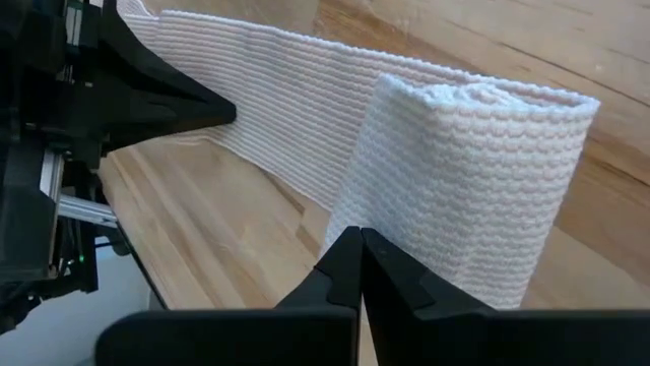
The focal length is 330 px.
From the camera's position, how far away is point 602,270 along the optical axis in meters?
0.093

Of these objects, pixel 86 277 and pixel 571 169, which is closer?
pixel 571 169

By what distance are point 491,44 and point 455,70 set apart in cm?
1.2

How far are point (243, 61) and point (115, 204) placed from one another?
354 mm

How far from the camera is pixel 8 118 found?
0.132 metres

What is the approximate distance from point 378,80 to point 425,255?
0.203 ft

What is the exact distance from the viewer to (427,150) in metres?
0.099

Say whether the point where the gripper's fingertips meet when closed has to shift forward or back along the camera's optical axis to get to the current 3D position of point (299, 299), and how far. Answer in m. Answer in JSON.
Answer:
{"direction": "back", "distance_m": 0.048}

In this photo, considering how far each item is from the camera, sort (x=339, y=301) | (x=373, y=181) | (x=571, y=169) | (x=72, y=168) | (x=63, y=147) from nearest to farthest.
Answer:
(x=339, y=301) → (x=571, y=169) → (x=373, y=181) → (x=63, y=147) → (x=72, y=168)

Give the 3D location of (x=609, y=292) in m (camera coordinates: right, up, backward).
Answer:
(0.080, -0.031, -0.093)

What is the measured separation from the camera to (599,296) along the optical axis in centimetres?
9.5

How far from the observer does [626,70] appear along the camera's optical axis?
0.082 m

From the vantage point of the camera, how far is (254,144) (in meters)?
0.195

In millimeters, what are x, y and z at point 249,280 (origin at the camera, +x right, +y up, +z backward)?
(-57, -67, -230)

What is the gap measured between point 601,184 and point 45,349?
311.6 cm

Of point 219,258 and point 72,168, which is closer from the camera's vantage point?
point 219,258

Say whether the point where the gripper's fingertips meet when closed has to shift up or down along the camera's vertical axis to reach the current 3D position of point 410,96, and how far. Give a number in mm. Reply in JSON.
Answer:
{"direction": "up", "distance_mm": 45}

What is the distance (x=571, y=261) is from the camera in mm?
98

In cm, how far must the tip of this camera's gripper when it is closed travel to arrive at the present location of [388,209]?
1.5

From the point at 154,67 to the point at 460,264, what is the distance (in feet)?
0.570

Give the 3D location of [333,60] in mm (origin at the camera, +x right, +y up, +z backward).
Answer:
(1, 53, -139)

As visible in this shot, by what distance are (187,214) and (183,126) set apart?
0.119 m

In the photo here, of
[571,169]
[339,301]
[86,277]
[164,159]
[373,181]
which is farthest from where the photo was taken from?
[86,277]

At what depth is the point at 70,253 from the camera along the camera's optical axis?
1.883 feet

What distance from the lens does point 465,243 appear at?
10.2cm

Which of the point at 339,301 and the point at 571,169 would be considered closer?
the point at 339,301

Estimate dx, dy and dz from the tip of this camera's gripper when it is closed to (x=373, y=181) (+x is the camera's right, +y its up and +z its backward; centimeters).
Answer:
(0.5, 2.0, -1.0)
